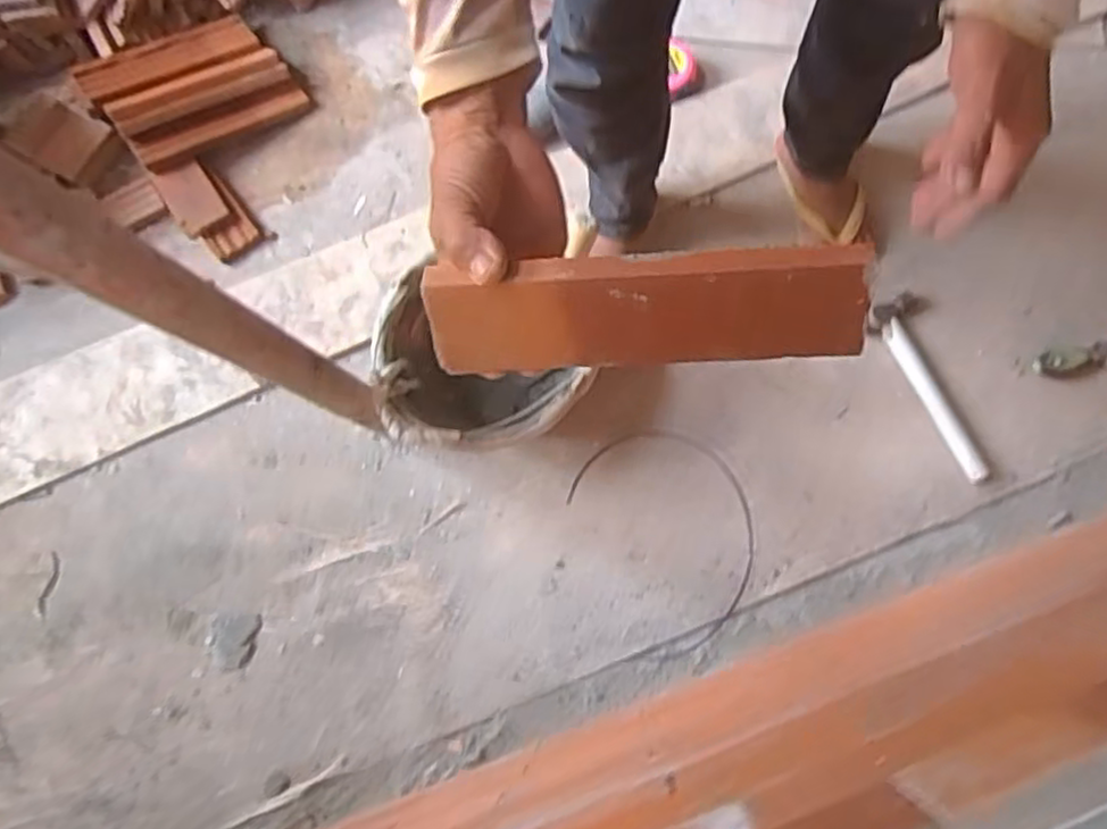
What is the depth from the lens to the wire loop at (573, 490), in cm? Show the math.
Edge pixels: (608, 441), (717, 639)
True size parallel to the image plane ≈ 27.7 cm
Size in the image = √((717 − 608)² + (639 − 441)²) = 226 px
Focal length ≈ 790 px
Depth = focal length × true size / size in the image = 790 × 27.7 / 226 = 96.8 cm
